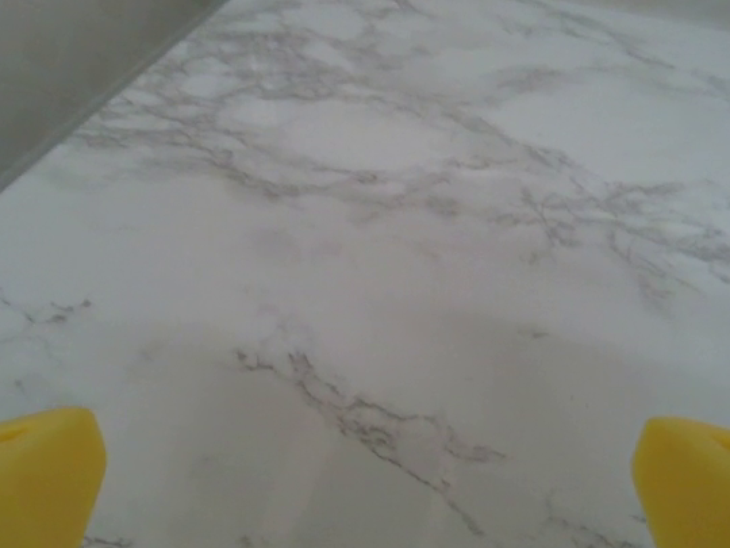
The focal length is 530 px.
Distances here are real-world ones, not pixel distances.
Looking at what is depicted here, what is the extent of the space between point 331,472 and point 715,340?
0.15m

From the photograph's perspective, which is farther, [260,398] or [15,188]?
[15,188]

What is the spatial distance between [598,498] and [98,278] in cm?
19.7

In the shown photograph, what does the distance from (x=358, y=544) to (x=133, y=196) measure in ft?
0.58

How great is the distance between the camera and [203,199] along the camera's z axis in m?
0.24

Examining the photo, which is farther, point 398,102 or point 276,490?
point 398,102

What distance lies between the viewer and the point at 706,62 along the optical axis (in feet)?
1.04

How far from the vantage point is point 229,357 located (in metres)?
0.19

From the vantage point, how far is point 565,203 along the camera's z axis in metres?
0.24

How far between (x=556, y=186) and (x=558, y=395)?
109mm

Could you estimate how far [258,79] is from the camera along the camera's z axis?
0.30 m

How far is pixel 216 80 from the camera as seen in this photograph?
0.30 metres

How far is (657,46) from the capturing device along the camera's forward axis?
329 millimetres

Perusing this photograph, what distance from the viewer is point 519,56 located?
319 mm

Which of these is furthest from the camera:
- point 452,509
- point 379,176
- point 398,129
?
point 398,129

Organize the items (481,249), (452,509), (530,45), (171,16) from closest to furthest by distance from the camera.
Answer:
(452,509) → (481,249) → (530,45) → (171,16)

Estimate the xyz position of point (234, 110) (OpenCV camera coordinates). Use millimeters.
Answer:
(-69, -87, 280)

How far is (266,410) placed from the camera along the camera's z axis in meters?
0.18

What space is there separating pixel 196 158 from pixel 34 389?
0.413 feet

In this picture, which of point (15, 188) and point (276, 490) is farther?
point (15, 188)

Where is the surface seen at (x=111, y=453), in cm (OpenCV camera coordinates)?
(-8.1, 5.7, 16.7)

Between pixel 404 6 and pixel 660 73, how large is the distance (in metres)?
0.17

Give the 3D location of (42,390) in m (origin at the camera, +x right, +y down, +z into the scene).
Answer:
(-0.111, 0.040, 0.179)
